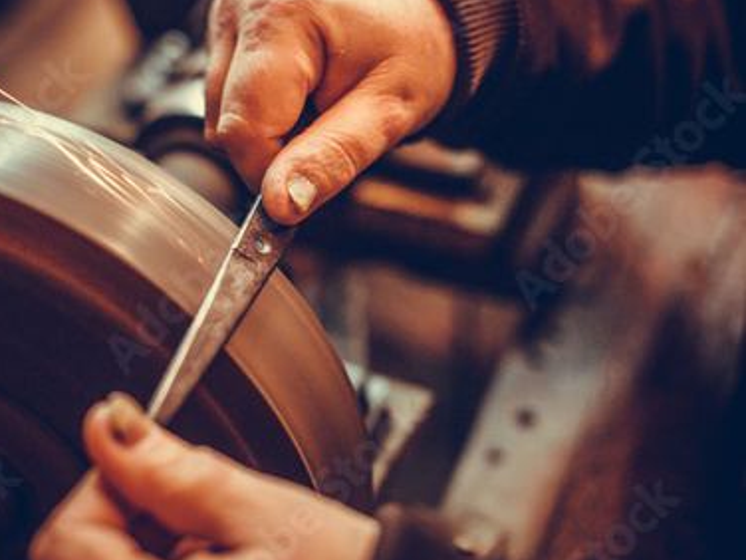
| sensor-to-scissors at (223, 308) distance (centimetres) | 36 |
